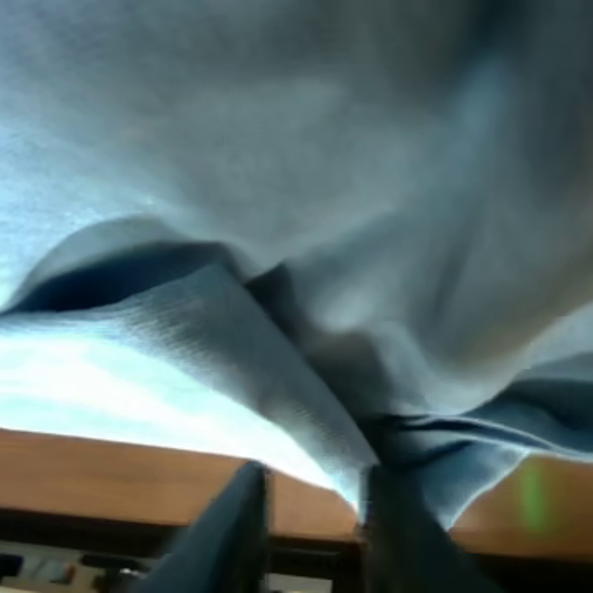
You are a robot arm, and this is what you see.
how far up or down should you move the gripper, in its own frame, to line up on the T-shirt at 285,196? Give it in centimeters.
Answer: up by 5.1 centimetres
Along the gripper's forward direction, how far do the fingertips have left to the T-shirt at 285,196? Give it in centimeters.
Answer: about 0.6 centimetres
How far left or right should I steer the arm to line up with the T-shirt at 285,196? Give it in centimeters.
Answer: left by 0.4 centimetres
